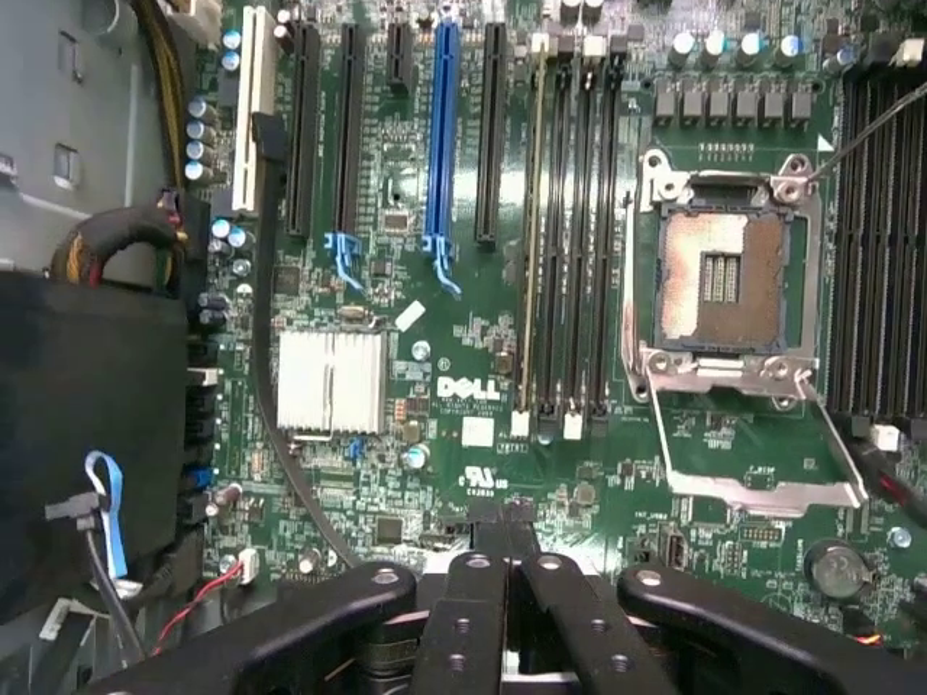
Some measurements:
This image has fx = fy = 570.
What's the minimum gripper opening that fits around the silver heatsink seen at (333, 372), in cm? approx. 4.5 centimeters
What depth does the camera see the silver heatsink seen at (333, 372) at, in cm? approx. 23.7 centimeters
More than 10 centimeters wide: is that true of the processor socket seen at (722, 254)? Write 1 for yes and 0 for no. 0
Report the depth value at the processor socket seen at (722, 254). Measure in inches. approx. 9.0 inches
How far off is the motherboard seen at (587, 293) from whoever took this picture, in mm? approx. 233 millimeters
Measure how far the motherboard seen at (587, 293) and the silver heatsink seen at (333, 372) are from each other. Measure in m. approx. 0.109 meters
